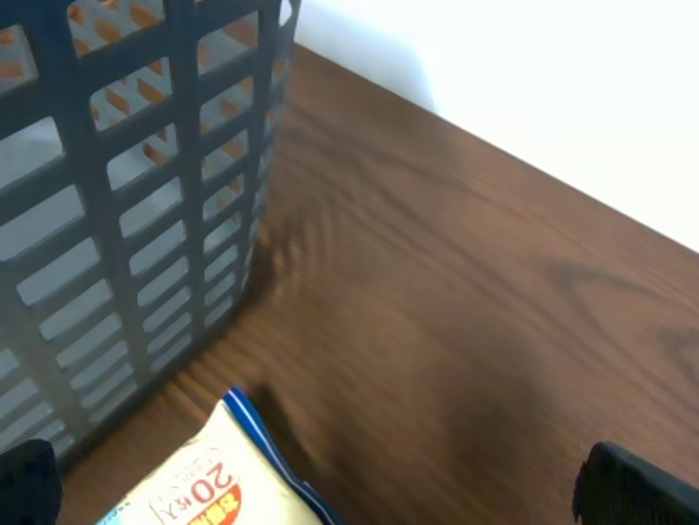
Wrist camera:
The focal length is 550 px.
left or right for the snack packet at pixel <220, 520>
left
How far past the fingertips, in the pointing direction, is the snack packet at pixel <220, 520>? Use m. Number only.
0.097
